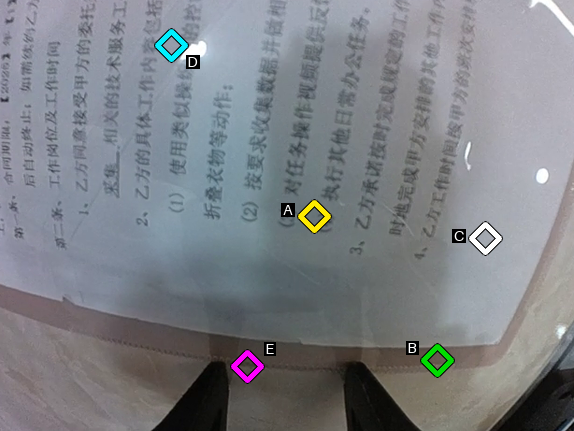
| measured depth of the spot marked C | 3.1 inches |
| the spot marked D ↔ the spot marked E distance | 3.6 inches |
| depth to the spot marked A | 2.9 inches |
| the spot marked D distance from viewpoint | 2.3 inches |
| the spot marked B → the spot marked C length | 1.8 inches |
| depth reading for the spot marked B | 3.7 inches |
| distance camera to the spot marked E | 3.6 inches |
